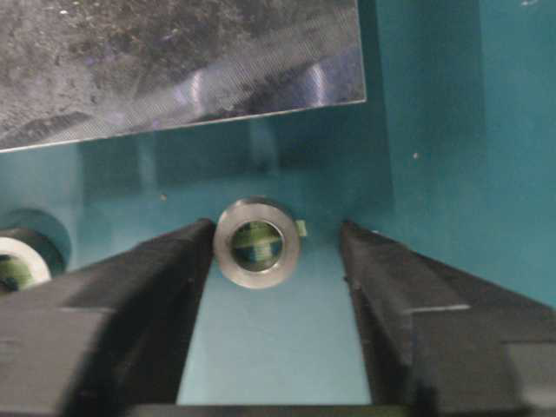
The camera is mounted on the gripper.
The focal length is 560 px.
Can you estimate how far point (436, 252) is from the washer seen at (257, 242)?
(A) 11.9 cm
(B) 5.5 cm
B

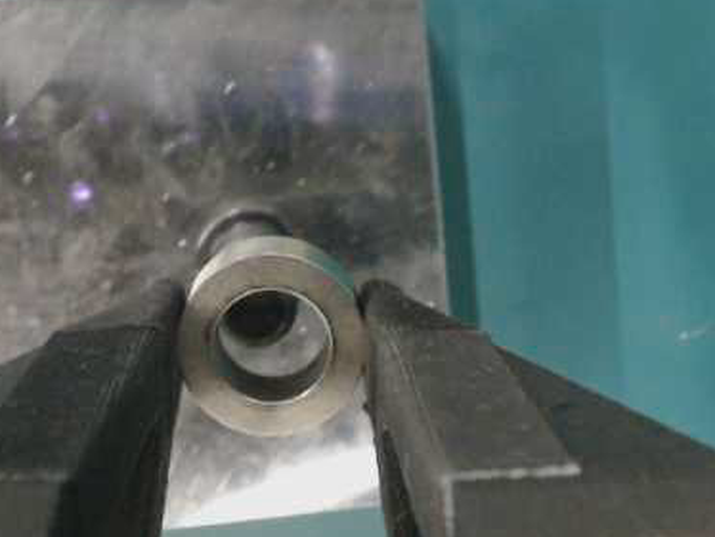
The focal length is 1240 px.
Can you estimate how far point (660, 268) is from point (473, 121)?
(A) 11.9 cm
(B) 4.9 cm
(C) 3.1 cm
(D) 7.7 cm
B

